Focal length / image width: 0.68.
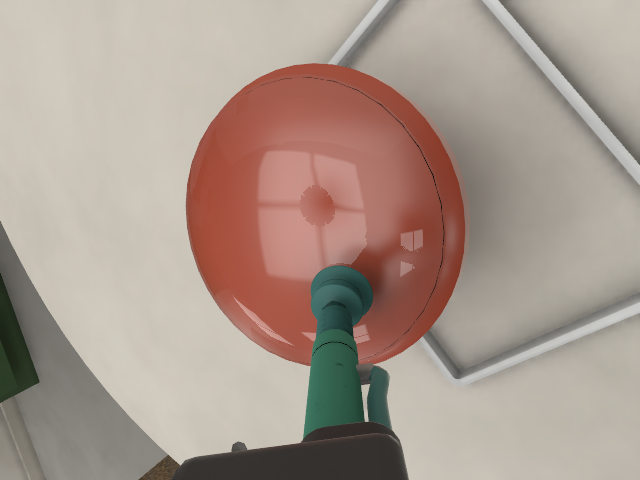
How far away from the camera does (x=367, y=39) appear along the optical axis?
333 millimetres

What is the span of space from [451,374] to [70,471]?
12.029 ft

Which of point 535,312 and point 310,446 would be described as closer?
point 310,446

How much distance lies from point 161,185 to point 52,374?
9.438 feet

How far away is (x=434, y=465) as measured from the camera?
1.364ft

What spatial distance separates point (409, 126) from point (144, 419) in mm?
672

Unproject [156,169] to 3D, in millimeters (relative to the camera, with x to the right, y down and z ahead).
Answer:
(-189, -81, 509)

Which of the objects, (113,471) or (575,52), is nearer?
(575,52)

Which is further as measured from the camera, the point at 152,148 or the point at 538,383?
the point at 152,148

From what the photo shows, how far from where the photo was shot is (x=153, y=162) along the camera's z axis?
0.508 metres

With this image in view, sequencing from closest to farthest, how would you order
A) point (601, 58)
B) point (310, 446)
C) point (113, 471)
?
point (310, 446) → point (601, 58) → point (113, 471)

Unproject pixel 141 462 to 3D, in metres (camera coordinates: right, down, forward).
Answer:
(-0.996, 1.242, 2.463)

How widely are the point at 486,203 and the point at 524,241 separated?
1.48 inches

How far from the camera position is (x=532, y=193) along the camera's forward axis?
0.302 m

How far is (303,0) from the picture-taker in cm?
35.2

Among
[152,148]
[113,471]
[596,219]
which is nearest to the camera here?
[596,219]

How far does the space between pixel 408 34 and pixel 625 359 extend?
10.68 inches

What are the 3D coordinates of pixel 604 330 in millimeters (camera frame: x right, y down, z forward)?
(195, 62, 303)

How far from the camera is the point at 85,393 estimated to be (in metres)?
2.600

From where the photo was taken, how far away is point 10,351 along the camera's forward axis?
280.2 cm

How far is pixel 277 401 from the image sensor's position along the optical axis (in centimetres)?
51.2

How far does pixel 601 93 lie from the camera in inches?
10.47

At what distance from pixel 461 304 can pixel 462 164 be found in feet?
0.367
